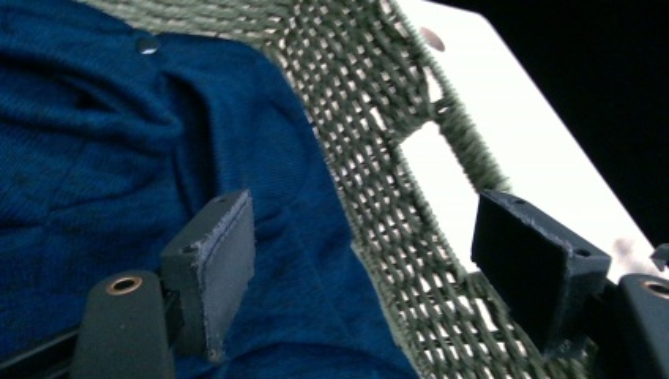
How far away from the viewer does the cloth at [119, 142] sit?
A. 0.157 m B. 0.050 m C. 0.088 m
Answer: A.
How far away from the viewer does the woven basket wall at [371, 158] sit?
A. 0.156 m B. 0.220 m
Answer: B.
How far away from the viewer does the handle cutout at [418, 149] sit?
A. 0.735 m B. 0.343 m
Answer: B.
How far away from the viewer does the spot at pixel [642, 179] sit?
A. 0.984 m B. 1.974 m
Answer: A.
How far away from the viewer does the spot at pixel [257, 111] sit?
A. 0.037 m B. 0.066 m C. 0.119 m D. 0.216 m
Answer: D.
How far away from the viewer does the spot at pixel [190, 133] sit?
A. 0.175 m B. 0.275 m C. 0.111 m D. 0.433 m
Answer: A.
